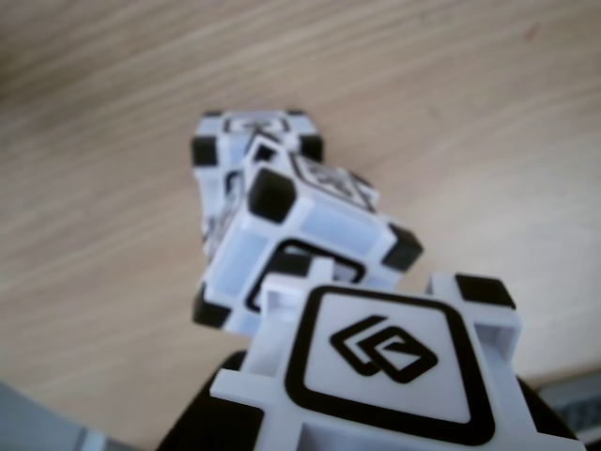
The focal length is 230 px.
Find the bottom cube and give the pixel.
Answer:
[252,132]

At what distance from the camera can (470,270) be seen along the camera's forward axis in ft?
0.65

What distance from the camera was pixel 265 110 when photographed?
141mm

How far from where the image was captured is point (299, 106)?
14.1cm

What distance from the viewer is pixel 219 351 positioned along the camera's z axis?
22.6 centimetres

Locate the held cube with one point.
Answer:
[376, 361]
